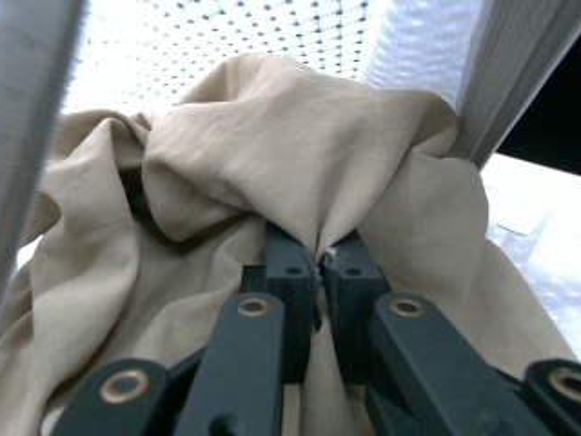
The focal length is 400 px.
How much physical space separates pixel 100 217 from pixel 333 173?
0.065 meters

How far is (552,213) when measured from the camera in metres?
0.327

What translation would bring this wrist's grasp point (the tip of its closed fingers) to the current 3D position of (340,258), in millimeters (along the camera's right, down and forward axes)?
(5, 1, -32)

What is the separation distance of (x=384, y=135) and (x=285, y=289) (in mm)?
43

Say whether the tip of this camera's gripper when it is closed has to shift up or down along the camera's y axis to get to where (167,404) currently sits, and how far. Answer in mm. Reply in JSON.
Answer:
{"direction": "down", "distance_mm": 18}

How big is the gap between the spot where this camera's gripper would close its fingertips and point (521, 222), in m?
0.277

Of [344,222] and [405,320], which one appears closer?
[405,320]

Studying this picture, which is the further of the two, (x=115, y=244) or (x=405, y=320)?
(x=115, y=244)

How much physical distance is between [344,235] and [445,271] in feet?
0.088

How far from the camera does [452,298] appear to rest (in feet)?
0.313

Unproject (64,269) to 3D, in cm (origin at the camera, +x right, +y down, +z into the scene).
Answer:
(-5.9, 1.4, 10.1)

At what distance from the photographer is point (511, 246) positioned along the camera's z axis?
12.00 inches

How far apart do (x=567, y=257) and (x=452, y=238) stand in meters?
0.252

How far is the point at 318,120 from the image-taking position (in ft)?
0.307

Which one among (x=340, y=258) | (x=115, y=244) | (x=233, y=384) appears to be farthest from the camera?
(x=115, y=244)

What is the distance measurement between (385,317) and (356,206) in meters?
0.030

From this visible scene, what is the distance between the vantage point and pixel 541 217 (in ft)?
1.070

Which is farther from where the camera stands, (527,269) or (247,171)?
(527,269)

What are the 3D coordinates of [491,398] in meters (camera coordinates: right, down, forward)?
(0.026, 0.023, 0.051)

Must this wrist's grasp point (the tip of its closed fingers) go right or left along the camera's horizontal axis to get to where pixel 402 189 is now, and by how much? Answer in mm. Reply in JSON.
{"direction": "right", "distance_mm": 22}

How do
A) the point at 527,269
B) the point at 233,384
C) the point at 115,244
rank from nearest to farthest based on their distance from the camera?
the point at 233,384
the point at 115,244
the point at 527,269

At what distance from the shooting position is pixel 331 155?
9.1 centimetres

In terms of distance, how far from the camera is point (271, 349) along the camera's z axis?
0.060 m

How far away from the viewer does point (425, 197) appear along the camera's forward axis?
0.312ft

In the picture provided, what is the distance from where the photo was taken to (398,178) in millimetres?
96

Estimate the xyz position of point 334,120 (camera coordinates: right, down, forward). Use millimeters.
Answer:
(10, -23, 93)
